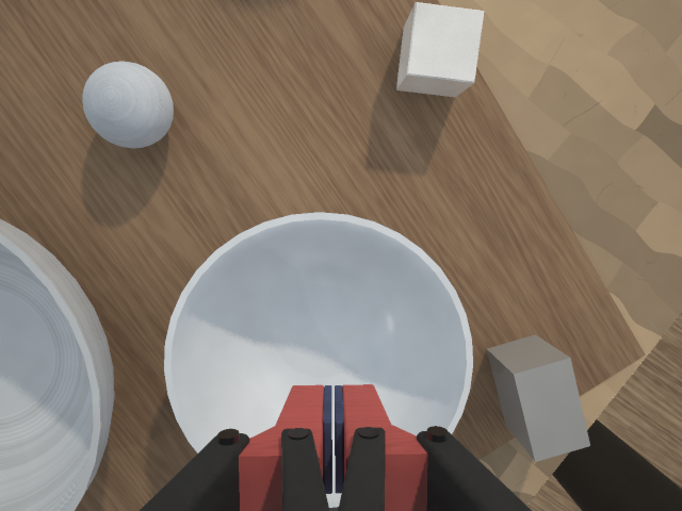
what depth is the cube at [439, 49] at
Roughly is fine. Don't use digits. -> Two hundred eight millimetres.
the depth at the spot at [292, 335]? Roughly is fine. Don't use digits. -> Two hundred fifty-three millimetres.
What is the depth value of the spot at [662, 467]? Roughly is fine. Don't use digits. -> One thousand two hundred seventy-eight millimetres.
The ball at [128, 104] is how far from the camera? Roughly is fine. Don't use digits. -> Two hundred one millimetres.
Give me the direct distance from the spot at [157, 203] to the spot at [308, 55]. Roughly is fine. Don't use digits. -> One hundred thirteen millimetres.
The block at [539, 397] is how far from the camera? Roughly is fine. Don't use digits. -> Two hundred twenty-seven millimetres.
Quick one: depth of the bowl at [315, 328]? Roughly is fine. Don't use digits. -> Two hundred fifty-three millimetres.
